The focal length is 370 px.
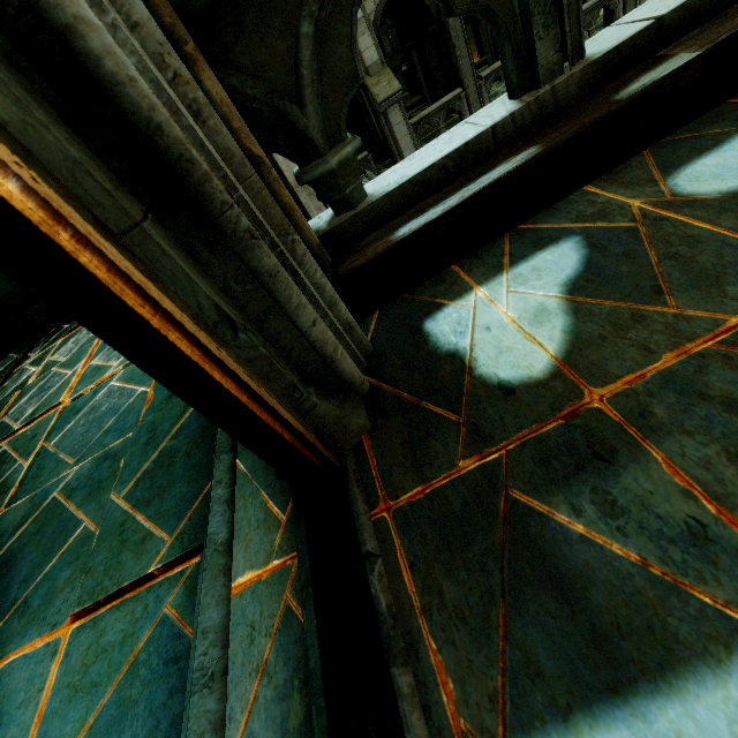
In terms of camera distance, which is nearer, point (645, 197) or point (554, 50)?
point (645, 197)

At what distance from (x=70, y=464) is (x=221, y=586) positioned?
2.11 meters

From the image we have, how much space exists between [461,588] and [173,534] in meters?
1.23

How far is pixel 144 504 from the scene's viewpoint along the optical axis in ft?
5.61

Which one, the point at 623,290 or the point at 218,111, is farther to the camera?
the point at 218,111

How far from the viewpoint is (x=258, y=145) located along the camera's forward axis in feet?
4.32

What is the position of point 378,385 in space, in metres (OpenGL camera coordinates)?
(0.03, -0.06, -1.31)

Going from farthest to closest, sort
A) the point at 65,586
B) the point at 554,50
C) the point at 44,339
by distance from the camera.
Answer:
the point at 44,339 > the point at 65,586 > the point at 554,50

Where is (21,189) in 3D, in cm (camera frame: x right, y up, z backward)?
(-51, 26, -54)

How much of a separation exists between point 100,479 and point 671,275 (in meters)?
2.76

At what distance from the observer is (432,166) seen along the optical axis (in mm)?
1505

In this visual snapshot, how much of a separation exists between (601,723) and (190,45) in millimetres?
1847

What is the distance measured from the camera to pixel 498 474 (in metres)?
0.91

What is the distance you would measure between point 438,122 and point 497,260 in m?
15.2

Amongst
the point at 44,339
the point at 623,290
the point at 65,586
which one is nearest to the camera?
the point at 623,290

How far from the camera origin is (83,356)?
3.84 metres

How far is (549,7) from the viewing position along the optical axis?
52.1 inches

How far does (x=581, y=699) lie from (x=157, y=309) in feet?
3.28

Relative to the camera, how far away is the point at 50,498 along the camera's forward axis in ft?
7.35

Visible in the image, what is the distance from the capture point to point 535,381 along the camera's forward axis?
1025 millimetres

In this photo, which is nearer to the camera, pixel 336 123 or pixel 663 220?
pixel 663 220

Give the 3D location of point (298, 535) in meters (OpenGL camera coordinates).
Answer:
(-0.20, -0.47, -1.04)

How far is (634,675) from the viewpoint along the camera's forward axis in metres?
0.59
